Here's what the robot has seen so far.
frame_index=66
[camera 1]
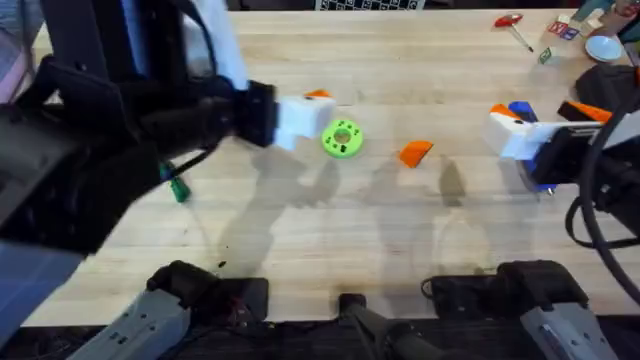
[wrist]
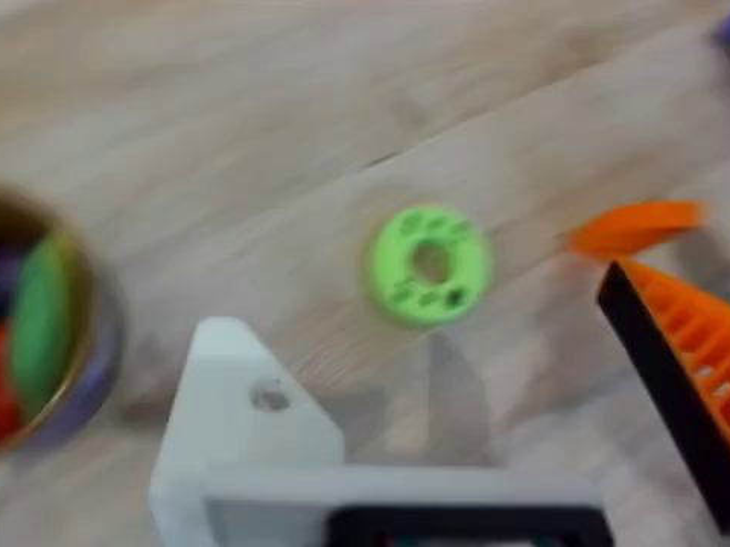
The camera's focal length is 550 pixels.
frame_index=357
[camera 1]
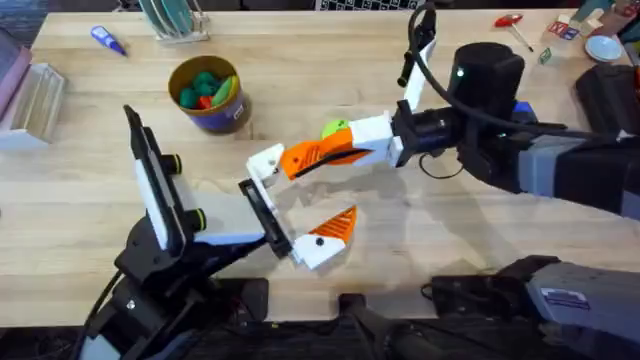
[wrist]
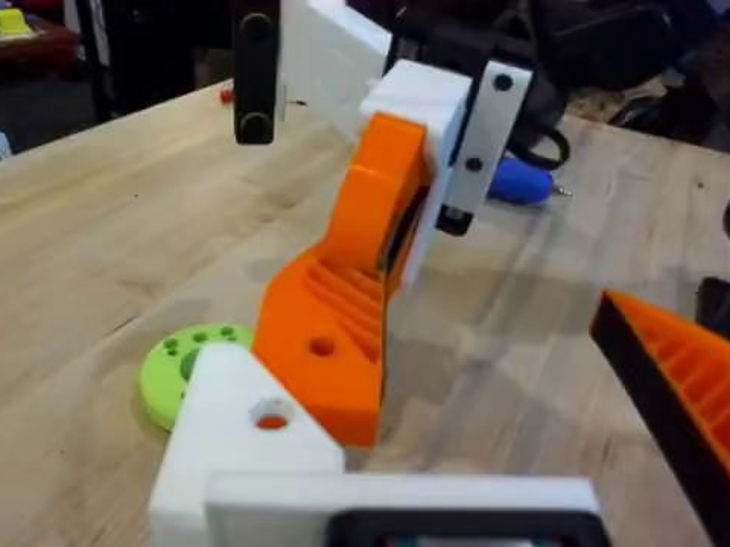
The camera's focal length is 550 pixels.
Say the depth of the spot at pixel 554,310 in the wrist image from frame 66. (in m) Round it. 0.46 m.
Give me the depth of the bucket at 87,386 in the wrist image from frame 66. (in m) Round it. 0.30 m.
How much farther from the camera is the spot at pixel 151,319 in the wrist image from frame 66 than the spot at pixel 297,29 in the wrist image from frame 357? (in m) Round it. 0.09 m.
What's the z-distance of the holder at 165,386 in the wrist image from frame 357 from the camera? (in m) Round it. 0.34 m.
